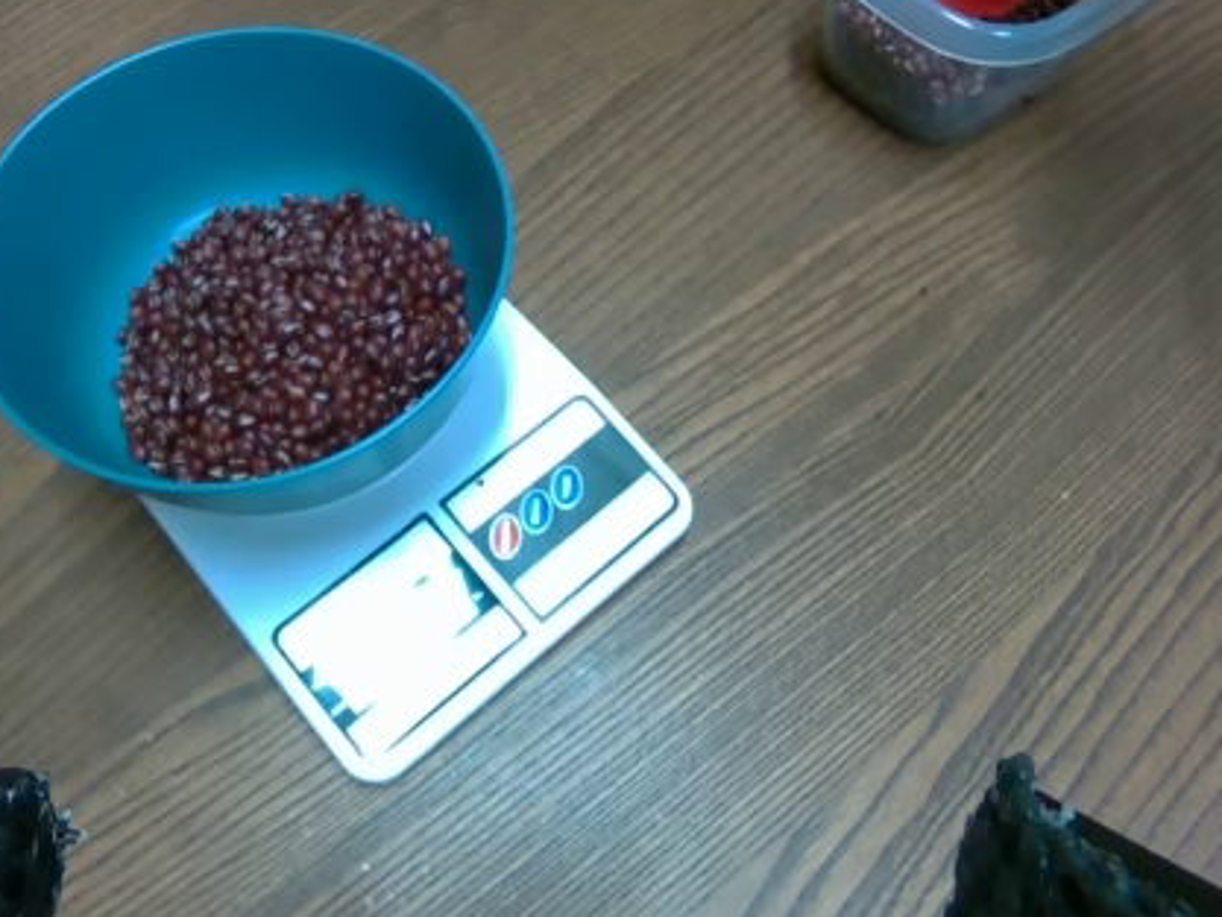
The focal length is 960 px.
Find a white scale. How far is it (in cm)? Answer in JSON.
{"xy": [405, 590], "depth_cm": 32.7}
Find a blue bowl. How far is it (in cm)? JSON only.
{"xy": [256, 115], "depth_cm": 33.9}
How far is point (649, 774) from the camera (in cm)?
32.0
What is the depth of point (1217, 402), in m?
0.37
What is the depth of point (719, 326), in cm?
38.9
